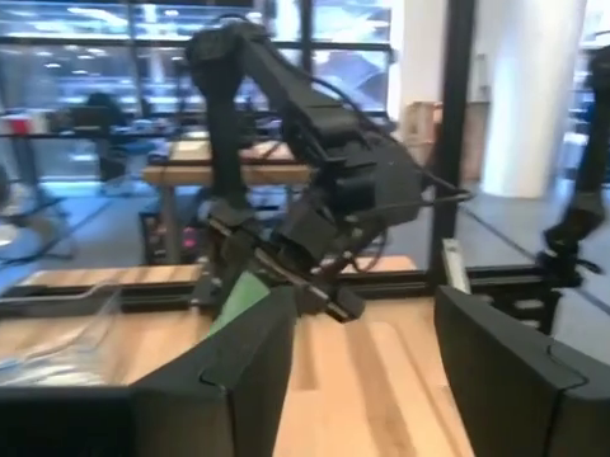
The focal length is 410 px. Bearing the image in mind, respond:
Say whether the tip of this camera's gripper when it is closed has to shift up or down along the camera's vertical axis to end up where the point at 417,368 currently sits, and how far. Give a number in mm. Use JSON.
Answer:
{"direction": "down", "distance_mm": 164}

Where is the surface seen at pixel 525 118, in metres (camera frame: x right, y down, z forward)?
(2.094, -1.044, 3.751)

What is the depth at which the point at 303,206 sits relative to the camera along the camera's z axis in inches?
15.31

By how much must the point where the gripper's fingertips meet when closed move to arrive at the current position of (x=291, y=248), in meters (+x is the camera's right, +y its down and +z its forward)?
(-0.030, -0.001, 0.291)

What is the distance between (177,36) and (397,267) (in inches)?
151.24

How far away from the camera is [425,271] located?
2.417 ft

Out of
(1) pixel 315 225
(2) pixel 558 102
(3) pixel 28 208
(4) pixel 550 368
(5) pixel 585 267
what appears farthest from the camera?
(2) pixel 558 102

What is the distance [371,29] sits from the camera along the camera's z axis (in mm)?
3942

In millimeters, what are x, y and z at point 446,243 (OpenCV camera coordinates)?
(237, 24, 671)

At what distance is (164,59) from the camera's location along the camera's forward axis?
3964 mm

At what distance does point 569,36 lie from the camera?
3.481 metres

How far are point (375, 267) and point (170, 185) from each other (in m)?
1.458

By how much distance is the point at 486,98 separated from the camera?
413.0 cm

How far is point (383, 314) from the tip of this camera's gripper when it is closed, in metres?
0.576

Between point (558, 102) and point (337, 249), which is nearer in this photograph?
point (337, 249)

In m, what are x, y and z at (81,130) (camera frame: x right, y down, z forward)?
(-1.987, -0.882, 3.819)

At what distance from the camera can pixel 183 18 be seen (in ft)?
12.605

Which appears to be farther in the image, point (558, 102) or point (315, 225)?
point (558, 102)

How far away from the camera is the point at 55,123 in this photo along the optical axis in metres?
3.813

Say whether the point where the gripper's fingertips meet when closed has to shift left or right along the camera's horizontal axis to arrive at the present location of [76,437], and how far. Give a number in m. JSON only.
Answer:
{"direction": "left", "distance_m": 0.037}

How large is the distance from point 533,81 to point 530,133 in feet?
1.550

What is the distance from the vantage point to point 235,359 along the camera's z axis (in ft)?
0.215

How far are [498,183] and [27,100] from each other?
472.0 centimetres

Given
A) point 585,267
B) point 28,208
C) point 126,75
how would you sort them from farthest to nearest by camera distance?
point 126,75
point 28,208
point 585,267

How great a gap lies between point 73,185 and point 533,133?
4.398 metres

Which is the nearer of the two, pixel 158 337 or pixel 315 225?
pixel 315 225

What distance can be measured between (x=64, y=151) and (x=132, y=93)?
0.830m
